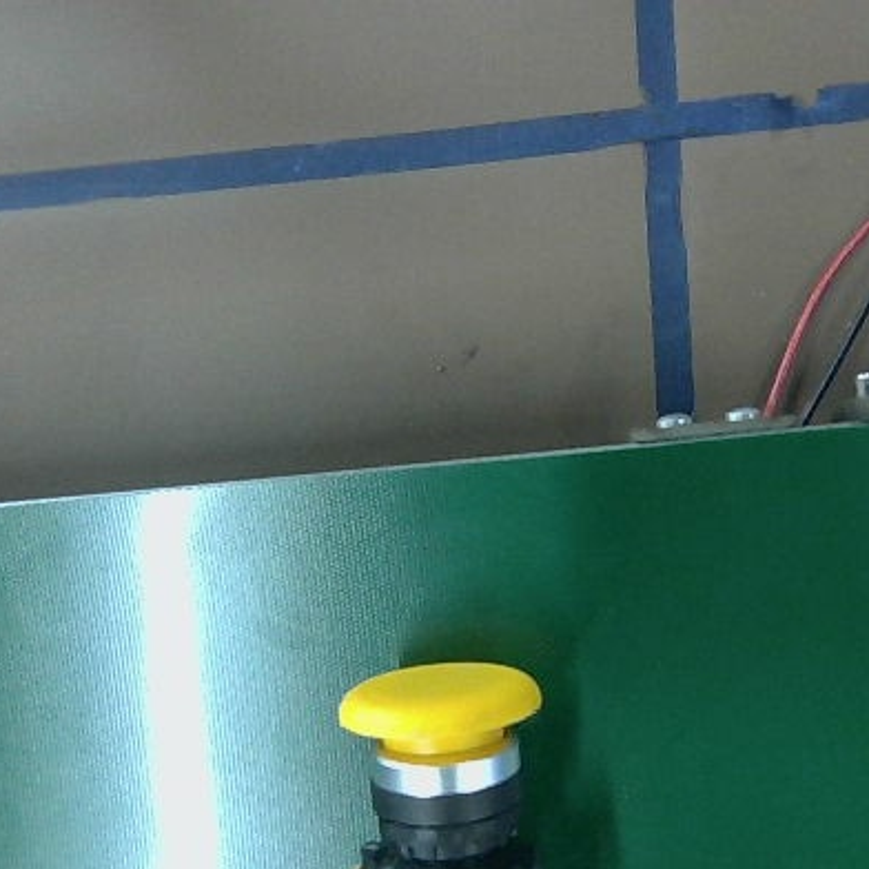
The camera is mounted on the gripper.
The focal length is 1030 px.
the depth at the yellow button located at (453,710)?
~20.3 cm
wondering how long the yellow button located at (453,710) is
~3.9 cm
